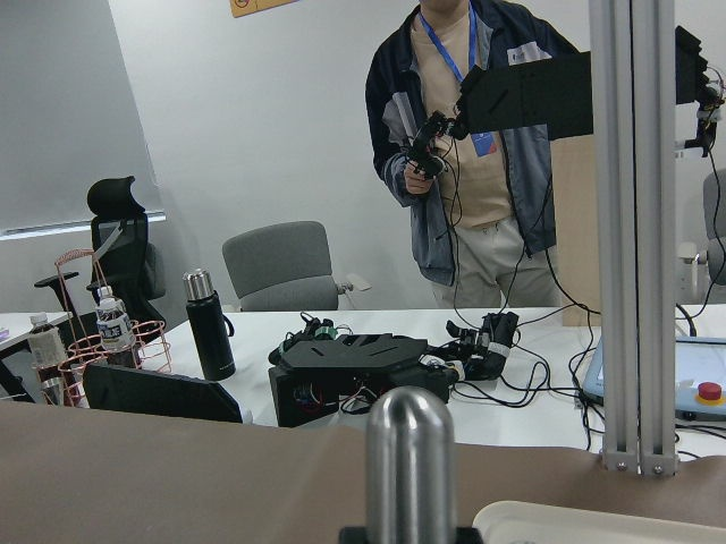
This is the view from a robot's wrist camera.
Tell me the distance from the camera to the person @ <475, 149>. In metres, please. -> Approx. 1.51 m
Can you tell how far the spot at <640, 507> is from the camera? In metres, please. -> Approx. 0.49 m
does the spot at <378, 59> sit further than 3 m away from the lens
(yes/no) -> No
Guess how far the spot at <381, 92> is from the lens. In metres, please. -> Approx. 1.53 m
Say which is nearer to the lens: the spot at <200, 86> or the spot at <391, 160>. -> The spot at <391, 160>
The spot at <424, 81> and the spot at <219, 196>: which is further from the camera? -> The spot at <219, 196>
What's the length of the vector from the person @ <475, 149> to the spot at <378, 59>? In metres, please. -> Approx. 0.39 m
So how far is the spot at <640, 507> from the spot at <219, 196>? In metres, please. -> Approx. 2.73 m
